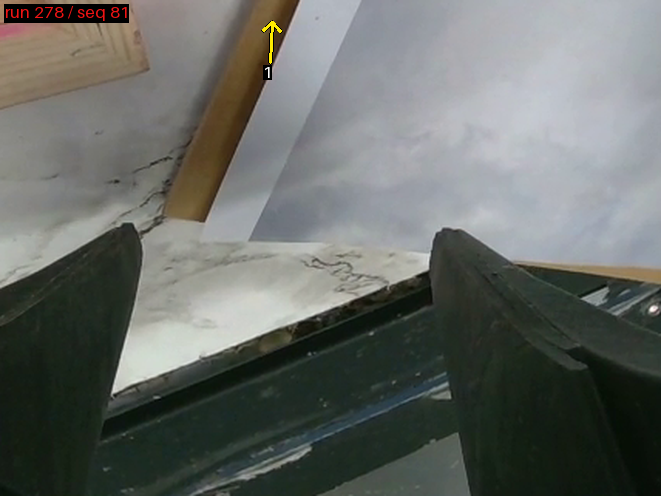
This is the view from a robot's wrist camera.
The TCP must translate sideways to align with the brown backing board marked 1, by 0.3cm left.
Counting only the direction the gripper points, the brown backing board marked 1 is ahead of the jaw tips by 3.5cm.
